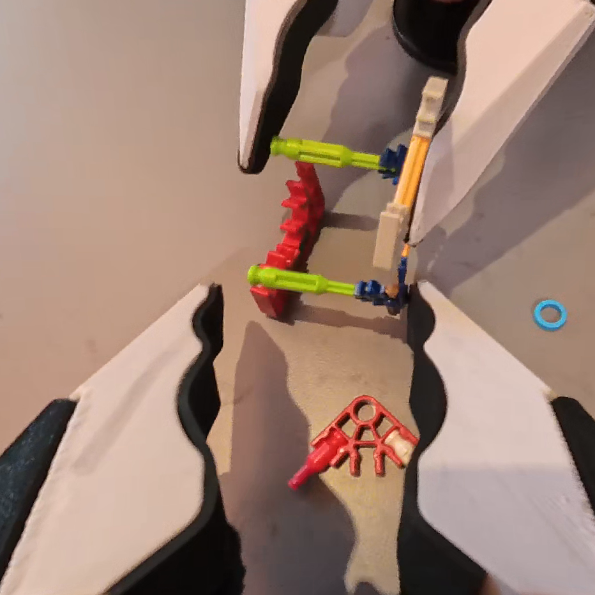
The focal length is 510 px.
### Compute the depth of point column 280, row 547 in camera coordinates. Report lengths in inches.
Looks like 5.8 in.

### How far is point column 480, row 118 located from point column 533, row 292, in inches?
That's roughly 2.7 in.

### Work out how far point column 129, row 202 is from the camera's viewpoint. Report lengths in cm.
About 20.8 cm.

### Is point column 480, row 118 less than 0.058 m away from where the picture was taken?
no

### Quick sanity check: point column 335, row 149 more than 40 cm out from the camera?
no

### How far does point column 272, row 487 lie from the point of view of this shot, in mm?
154 mm, roughly.

